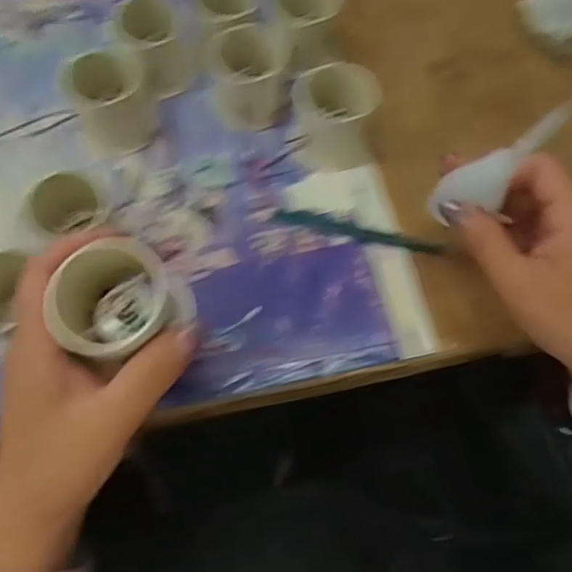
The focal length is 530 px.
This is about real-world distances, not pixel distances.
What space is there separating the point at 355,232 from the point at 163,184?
141 mm

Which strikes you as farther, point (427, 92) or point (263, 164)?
point (427, 92)

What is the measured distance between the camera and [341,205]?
37.7cm

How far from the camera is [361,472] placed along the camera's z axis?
35.6 cm

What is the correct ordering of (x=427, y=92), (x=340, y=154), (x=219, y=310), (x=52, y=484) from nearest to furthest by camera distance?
(x=52, y=484) → (x=219, y=310) → (x=340, y=154) → (x=427, y=92)

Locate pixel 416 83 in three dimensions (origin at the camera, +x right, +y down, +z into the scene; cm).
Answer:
(10.6, -16.5, 43.5)

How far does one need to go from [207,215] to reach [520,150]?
0.685 feet

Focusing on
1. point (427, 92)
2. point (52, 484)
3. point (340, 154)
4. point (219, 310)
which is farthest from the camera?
point (427, 92)

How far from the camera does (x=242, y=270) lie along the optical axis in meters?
0.358

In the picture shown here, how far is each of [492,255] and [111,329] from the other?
0.198 m

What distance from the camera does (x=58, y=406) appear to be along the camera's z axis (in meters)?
0.235

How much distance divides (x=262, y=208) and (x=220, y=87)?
0.315 ft

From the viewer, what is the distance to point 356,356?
0.336 m

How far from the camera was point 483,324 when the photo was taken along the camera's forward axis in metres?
0.343

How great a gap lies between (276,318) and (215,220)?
8.5cm

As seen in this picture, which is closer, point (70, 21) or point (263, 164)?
point (263, 164)

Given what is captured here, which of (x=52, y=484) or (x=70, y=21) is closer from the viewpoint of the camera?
(x=52, y=484)

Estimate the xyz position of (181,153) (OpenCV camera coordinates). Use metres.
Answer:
(-0.077, -0.098, 0.393)

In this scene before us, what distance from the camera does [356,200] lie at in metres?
0.377

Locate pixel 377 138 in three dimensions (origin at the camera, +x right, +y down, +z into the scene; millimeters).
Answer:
(69, -112, 404)

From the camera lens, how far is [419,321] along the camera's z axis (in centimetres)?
34.4

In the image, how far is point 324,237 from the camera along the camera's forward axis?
0.369 m

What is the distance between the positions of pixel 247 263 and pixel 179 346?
0.418 feet
